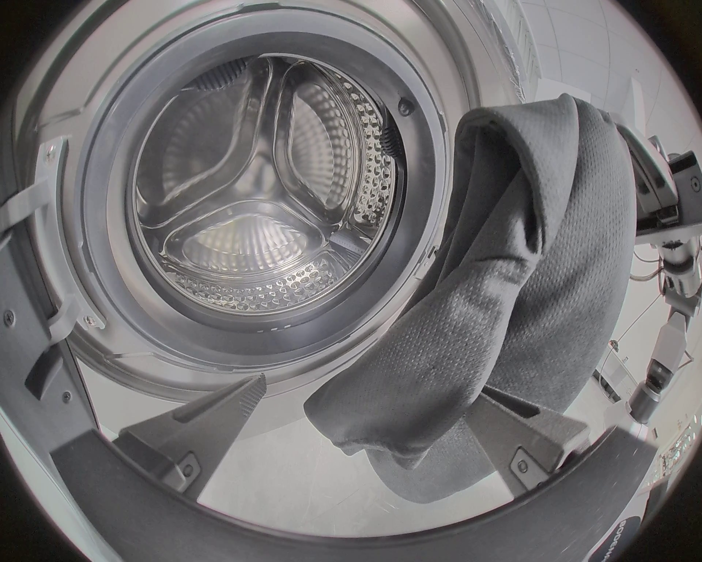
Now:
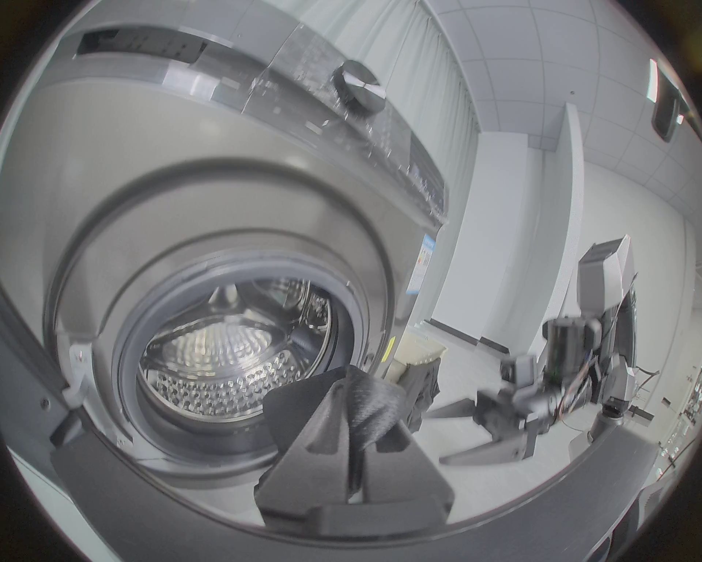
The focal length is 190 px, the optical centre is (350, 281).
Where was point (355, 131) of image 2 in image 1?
out of view
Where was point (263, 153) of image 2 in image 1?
out of view
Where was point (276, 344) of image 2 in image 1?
[313, 249]
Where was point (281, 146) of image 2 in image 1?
out of view
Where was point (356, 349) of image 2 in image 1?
[427, 227]
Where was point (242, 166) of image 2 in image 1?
out of view
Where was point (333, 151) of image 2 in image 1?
out of view
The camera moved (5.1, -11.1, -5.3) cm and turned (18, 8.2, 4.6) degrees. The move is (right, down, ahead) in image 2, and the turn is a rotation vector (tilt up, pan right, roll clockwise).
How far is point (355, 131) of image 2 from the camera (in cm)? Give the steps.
In image 1: out of view, so can't triangulate
Depth by eye: about 15.1 cm
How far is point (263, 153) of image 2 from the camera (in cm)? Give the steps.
In image 1: out of view, so can't triangulate
Depth by eye: about 11.6 cm
